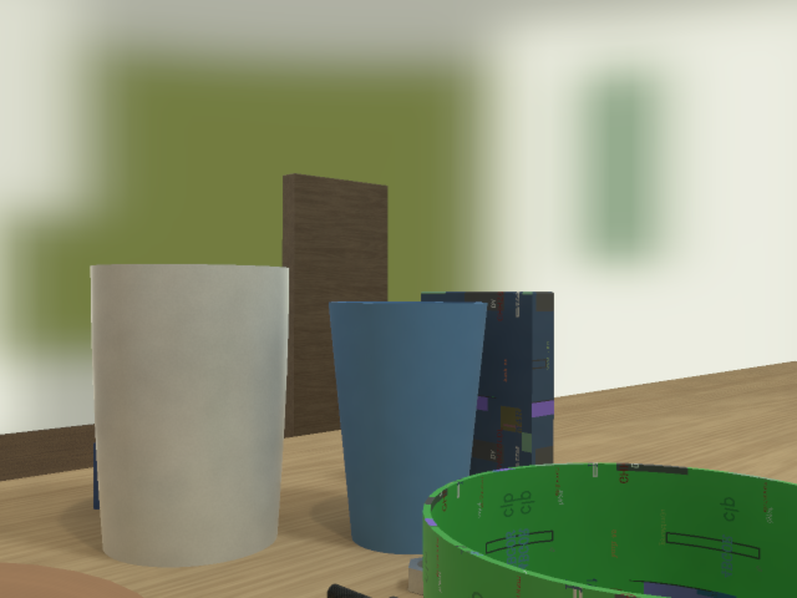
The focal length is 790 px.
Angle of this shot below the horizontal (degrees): 0°
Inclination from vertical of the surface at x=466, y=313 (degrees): 6°
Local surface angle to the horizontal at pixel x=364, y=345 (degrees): 84°
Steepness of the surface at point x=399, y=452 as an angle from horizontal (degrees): 84°
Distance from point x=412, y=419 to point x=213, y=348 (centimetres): 8 cm
